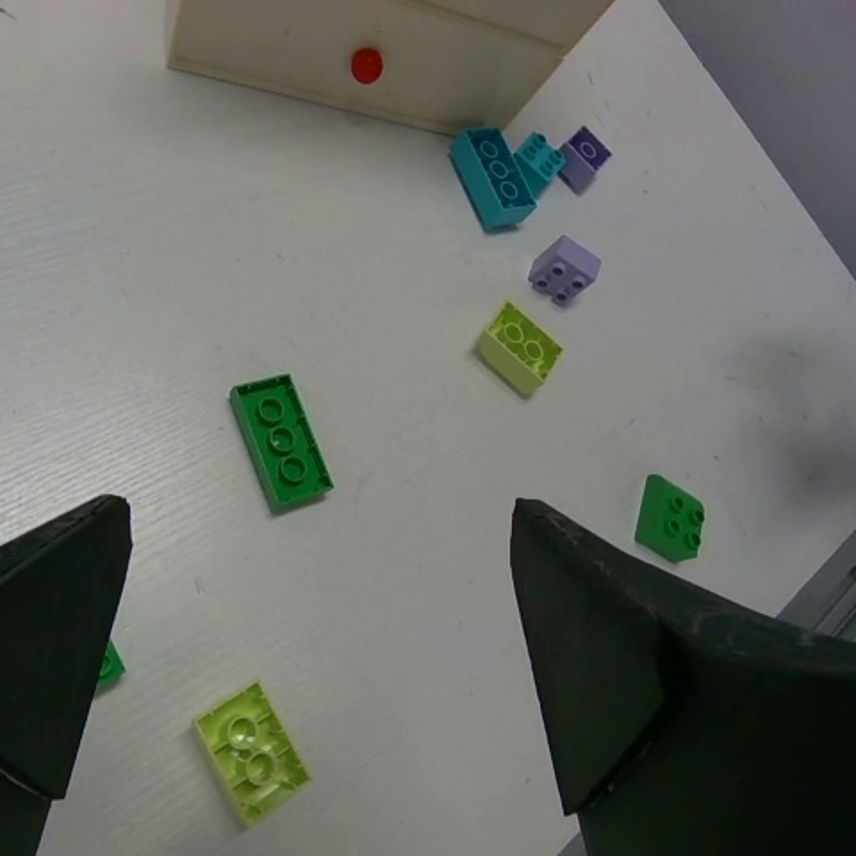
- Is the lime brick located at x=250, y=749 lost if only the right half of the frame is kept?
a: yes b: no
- a
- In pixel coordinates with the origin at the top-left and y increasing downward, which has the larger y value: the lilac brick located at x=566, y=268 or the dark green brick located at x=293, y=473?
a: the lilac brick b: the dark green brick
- b
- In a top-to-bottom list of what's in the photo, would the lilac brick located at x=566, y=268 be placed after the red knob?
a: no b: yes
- b
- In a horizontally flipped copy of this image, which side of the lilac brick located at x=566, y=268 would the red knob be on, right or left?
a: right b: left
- a
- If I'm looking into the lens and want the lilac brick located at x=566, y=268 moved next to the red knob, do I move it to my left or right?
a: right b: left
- a
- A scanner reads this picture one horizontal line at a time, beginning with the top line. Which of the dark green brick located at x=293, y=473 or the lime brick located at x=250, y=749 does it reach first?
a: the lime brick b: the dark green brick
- b
